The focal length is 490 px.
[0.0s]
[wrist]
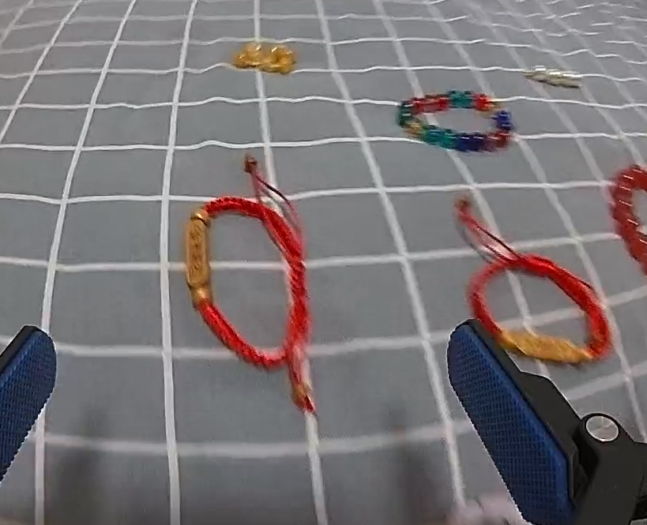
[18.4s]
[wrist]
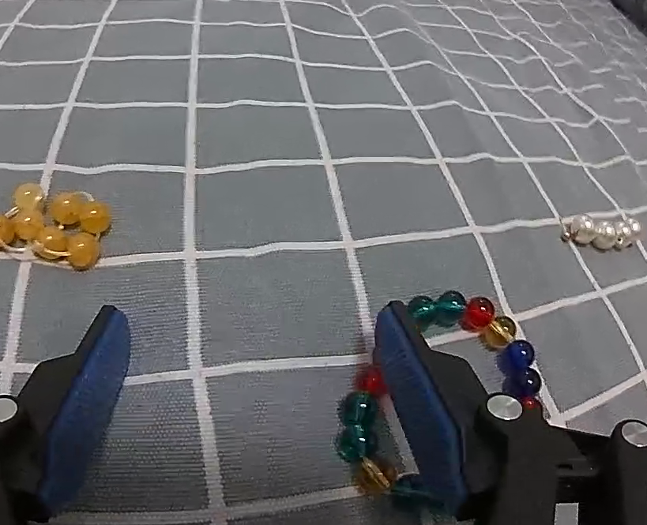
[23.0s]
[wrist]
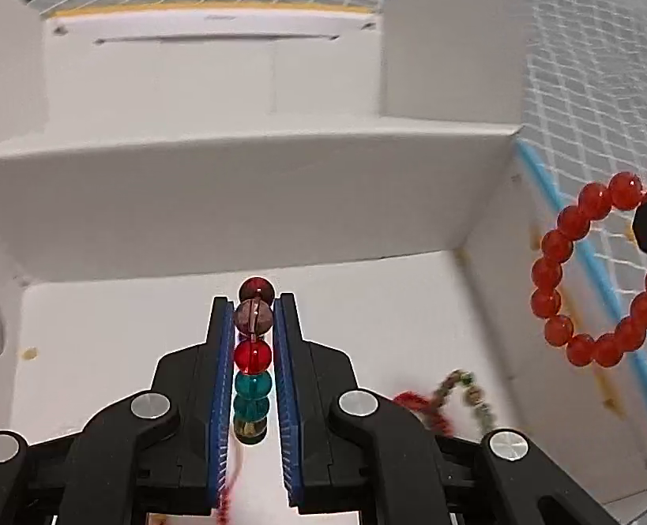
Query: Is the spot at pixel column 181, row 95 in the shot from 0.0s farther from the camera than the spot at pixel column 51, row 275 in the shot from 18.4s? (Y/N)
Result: Y
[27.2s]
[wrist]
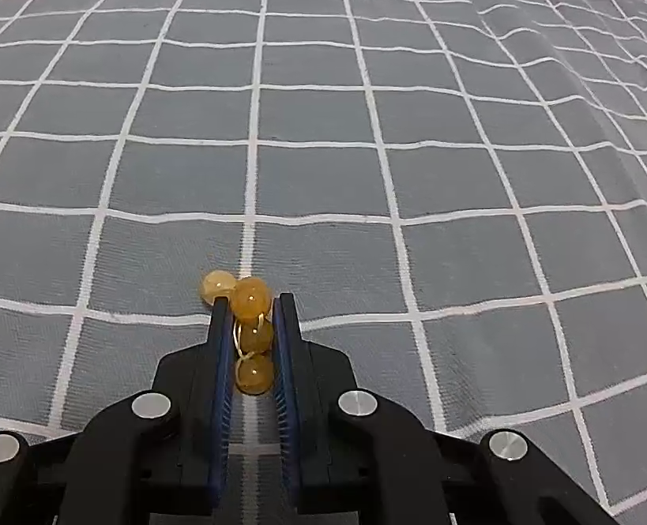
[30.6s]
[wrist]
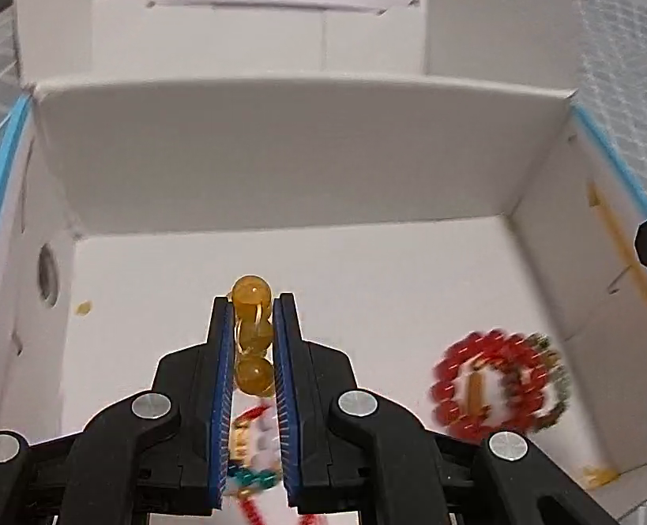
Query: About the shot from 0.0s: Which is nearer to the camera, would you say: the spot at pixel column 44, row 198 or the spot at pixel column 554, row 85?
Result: the spot at pixel column 44, row 198
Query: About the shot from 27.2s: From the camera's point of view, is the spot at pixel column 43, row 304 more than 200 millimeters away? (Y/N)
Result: N
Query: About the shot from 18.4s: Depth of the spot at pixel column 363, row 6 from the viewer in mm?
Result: approx. 289 millimeters
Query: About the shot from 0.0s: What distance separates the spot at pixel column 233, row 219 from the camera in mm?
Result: approx. 209 millimeters
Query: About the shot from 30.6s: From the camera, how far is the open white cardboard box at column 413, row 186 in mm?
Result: approx. 320 millimeters
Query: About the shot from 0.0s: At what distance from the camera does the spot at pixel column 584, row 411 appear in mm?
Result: approx. 180 millimeters
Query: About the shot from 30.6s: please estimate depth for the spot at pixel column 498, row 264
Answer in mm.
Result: approx. 345 millimeters
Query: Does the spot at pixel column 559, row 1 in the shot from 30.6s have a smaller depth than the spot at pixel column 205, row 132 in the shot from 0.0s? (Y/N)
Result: N
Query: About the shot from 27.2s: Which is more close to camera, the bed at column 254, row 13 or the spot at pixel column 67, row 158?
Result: the spot at pixel column 67, row 158
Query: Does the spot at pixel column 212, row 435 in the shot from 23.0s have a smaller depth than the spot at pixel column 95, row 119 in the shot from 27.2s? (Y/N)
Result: Y
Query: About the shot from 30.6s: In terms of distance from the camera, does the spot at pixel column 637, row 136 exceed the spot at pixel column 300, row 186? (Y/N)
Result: Y
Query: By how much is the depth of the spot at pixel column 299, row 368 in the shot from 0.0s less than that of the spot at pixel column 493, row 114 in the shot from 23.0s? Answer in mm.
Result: 137 millimeters
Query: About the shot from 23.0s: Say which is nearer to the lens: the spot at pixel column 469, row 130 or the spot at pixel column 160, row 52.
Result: the spot at pixel column 469, row 130
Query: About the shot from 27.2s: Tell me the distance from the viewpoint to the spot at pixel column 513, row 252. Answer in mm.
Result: approx. 164 millimeters
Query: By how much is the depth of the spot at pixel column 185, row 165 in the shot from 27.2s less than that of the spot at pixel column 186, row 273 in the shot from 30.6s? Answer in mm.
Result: 127 millimeters
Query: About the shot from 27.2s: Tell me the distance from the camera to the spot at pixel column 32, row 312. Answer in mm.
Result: approx. 121 millimeters
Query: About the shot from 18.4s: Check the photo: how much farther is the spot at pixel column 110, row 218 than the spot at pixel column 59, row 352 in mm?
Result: approx. 28 millimeters
